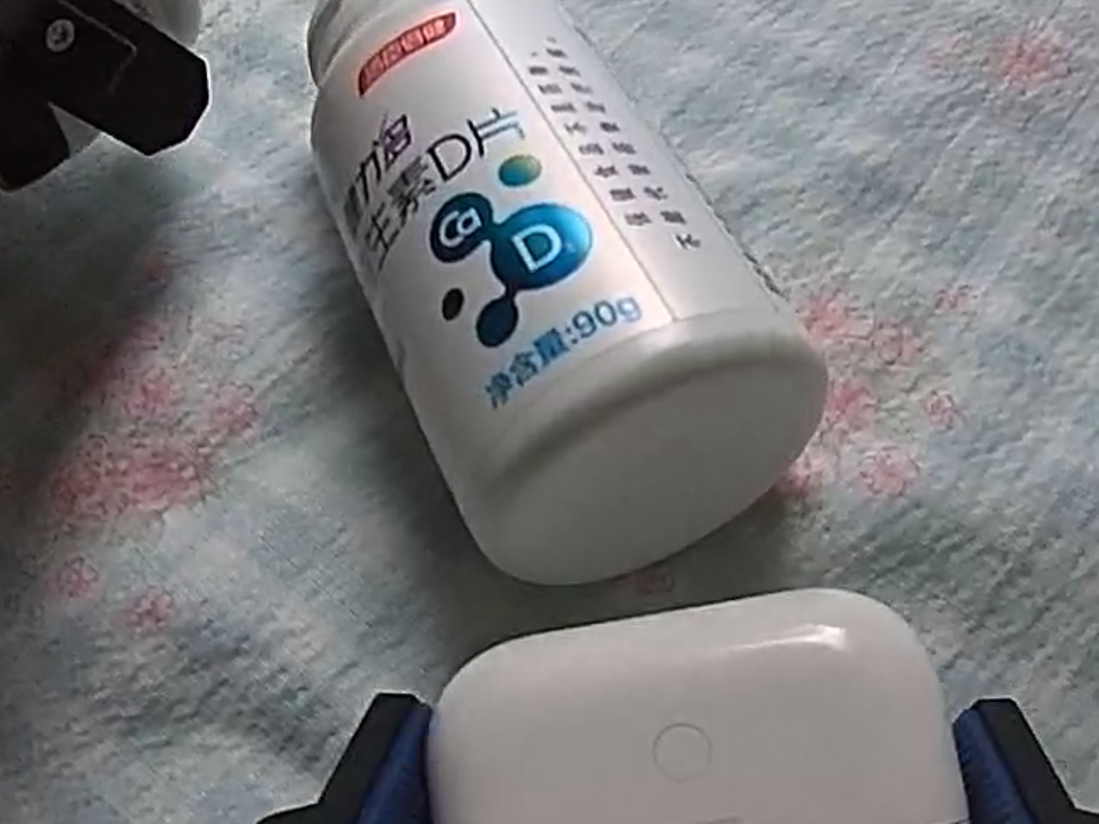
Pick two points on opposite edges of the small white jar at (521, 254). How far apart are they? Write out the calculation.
Actual size ≈ 4.5 cm
Edges: (386, 338), (676, 160)
Size in pixels = sqrt((676 - 386)^2 + (338 - 160)^2) = 340 px
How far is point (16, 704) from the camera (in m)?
0.138
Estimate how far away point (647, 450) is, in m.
0.125
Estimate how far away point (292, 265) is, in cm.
17.2
